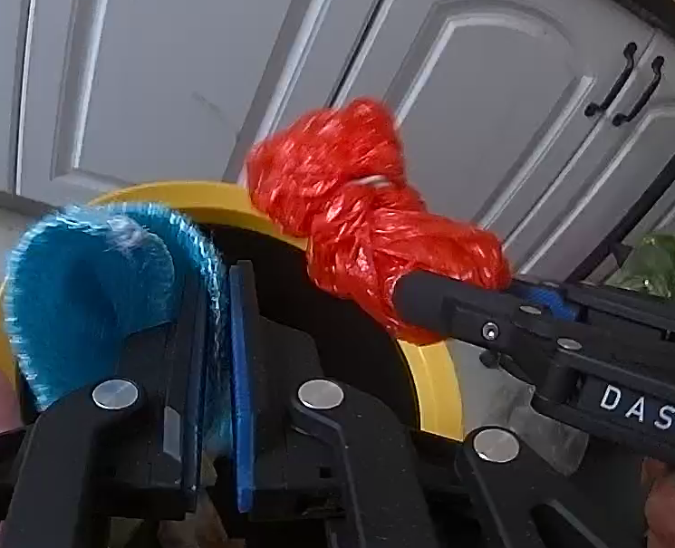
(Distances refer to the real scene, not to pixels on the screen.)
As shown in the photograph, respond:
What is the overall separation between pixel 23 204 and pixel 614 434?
35.25 inches

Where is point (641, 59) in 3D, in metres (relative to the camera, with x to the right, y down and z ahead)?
(0.447, -0.267, 0.667)

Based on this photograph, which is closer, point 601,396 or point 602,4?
point 601,396

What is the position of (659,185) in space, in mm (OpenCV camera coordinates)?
(528, -109, 790)

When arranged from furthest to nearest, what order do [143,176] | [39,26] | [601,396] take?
[143,176]
[39,26]
[601,396]

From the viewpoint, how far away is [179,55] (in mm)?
600

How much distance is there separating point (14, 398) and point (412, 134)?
63.2 cm

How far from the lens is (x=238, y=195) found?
1.205ft

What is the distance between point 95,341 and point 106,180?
0.71 metres

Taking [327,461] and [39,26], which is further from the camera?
[39,26]

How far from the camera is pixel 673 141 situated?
2.624 feet

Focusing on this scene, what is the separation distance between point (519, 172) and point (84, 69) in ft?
2.08

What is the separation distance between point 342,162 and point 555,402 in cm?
12.4

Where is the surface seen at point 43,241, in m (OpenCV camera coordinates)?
(-0.054, -0.005, 0.093)

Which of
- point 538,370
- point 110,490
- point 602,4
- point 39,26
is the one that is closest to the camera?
point 110,490

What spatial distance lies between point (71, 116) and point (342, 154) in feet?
1.90

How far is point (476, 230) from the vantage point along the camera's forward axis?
0.20 metres

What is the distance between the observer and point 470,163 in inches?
30.95

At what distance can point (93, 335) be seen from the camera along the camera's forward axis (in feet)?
0.34

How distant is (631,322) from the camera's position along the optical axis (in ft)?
0.64

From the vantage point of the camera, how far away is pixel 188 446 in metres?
0.08

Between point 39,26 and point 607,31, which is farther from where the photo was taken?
point 607,31

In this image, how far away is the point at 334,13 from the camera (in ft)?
1.90
